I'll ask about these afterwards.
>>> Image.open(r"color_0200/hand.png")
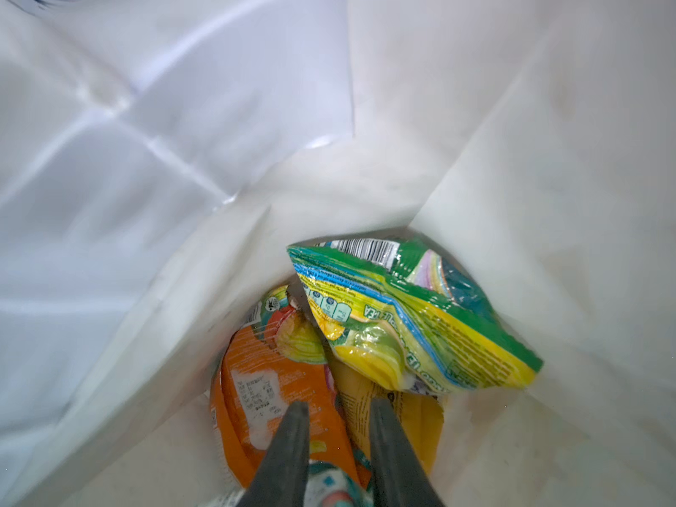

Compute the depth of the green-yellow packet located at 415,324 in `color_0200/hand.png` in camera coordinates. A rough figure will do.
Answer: 15 centimeters
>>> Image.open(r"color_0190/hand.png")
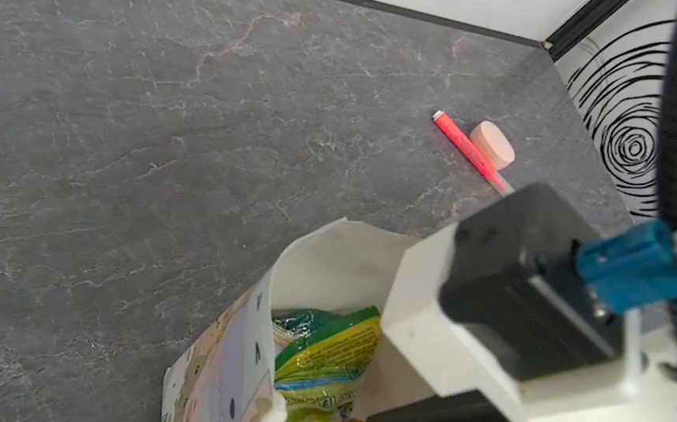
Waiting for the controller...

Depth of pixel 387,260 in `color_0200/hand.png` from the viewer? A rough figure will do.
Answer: 15 centimeters
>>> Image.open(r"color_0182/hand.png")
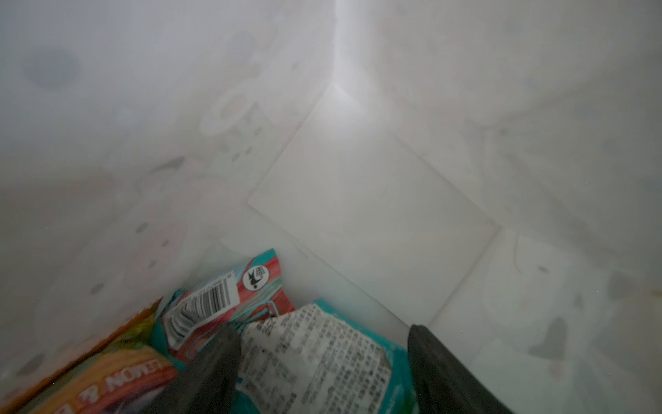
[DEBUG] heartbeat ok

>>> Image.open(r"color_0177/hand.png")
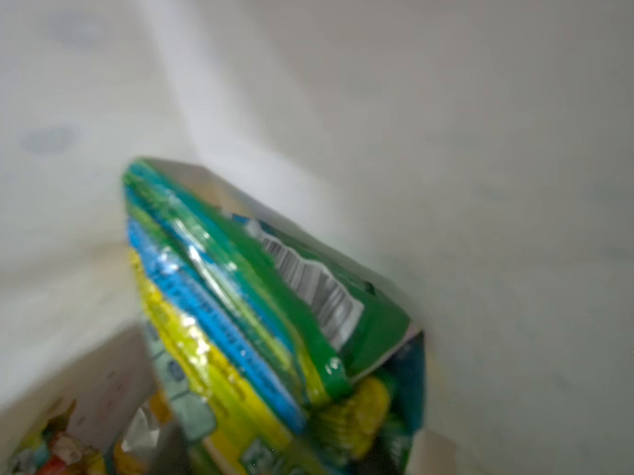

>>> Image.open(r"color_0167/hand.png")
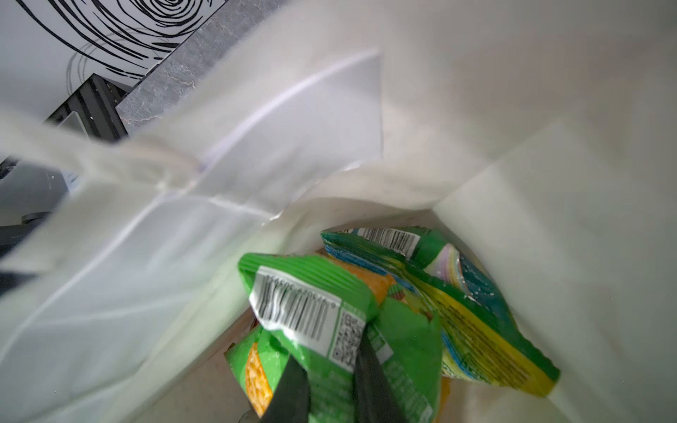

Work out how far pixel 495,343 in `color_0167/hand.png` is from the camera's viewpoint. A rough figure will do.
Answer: 11 centimeters
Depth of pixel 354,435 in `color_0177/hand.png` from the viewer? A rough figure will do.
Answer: 7 centimeters
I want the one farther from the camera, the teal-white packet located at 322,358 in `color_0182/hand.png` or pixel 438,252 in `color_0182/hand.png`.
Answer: pixel 438,252 in `color_0182/hand.png`
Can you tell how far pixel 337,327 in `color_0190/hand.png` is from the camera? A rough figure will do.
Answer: 29 centimeters
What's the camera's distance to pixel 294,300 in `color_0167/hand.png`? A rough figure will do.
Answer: 7 centimeters
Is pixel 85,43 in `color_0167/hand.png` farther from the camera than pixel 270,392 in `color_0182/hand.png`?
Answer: yes
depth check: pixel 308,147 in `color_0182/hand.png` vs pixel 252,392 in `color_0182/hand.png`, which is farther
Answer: pixel 308,147 in `color_0182/hand.png`
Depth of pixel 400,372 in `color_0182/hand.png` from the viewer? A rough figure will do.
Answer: 9 centimeters
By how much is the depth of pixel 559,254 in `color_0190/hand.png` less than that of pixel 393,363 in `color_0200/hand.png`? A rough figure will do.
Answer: 4 centimeters
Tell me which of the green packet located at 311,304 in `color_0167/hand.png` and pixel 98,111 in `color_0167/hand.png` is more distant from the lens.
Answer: pixel 98,111 in `color_0167/hand.png`
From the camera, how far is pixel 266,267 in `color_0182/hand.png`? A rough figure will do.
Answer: 10 centimeters
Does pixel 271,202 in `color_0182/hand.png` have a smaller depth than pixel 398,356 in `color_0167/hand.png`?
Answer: no
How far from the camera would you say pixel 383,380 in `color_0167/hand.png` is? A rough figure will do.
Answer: 7 centimeters
